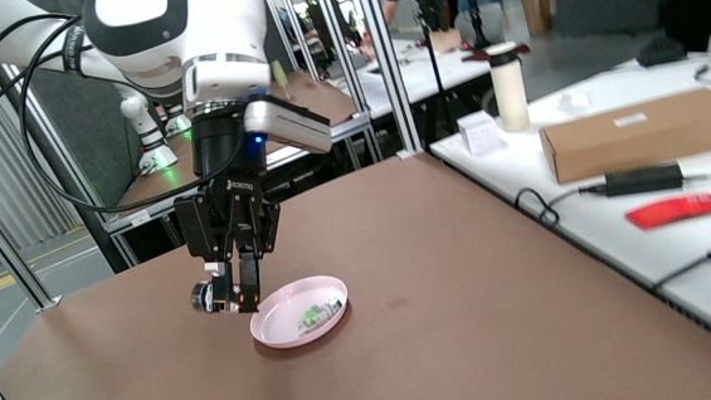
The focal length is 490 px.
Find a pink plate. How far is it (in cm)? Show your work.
Location: (300, 315)
Endpoints: (252, 336), (346, 289)
Size in pixels = sqrt((346 - 252)^2 + (336 - 289)^2) = 105 px
Physical size: about 18.1 cm
Depth = focal length * physical size / size in pixels = 490 * 18.1 / 105 = 84.5 cm
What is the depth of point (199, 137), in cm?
49.0
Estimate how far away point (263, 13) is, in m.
0.492
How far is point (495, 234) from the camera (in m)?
0.867
